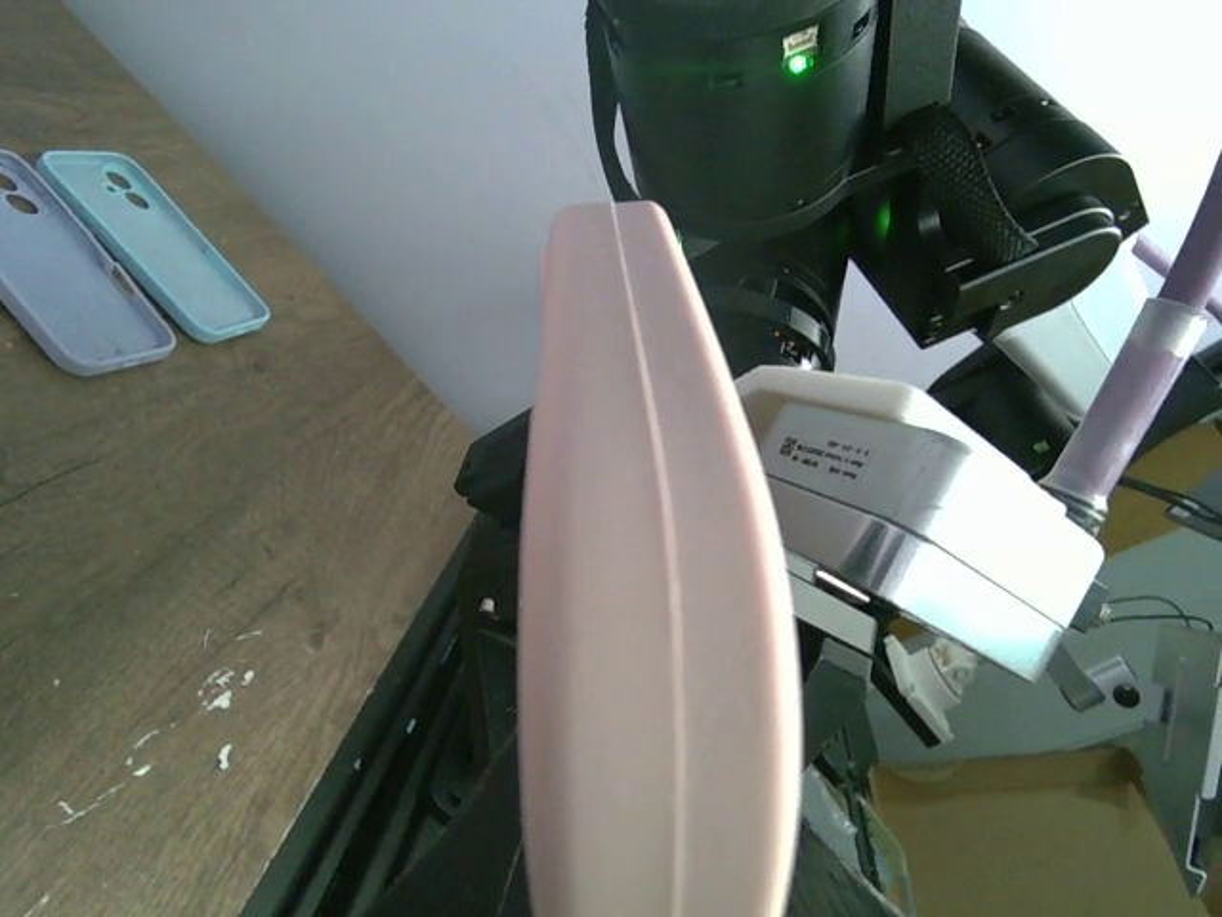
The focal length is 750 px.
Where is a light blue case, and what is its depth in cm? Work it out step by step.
Pixel: (117, 199)
Edges: (72, 151), (239, 333)
Size in the image = sqrt((239 - 72)**2 + (333 - 151)**2) = 247 px
Physical size ~ 16.0 cm
Distance = focal length * physical size / size in the image = 750 * 16.0 / 247 = 48.6 cm
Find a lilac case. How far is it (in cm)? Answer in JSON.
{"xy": [69, 295], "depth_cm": 42.7}
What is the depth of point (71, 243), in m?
0.451
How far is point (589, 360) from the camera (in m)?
0.069
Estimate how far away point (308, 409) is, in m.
0.543
